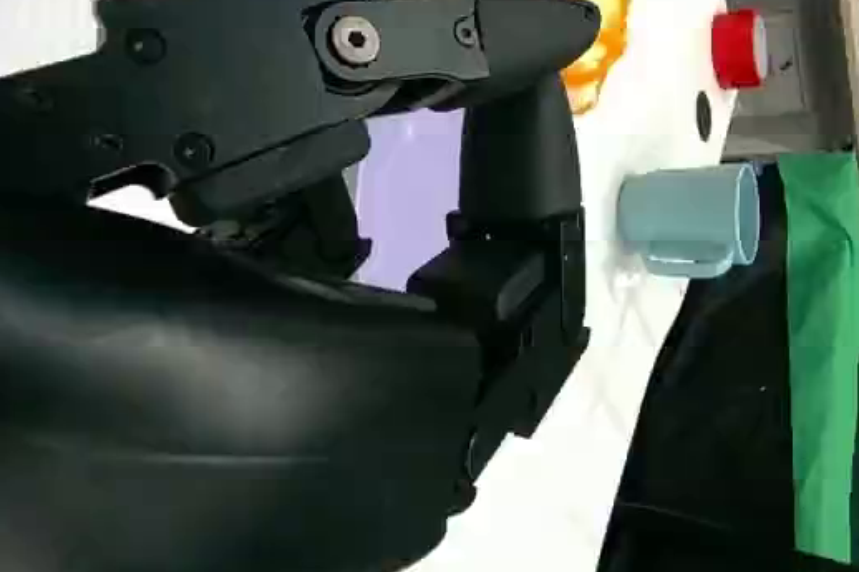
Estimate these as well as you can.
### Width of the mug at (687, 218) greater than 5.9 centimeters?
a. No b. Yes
b. Yes

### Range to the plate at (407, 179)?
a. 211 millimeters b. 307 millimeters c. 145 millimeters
b. 307 millimeters

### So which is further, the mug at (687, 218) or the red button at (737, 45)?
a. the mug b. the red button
b. the red button

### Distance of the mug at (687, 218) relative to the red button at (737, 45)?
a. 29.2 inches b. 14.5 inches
b. 14.5 inches

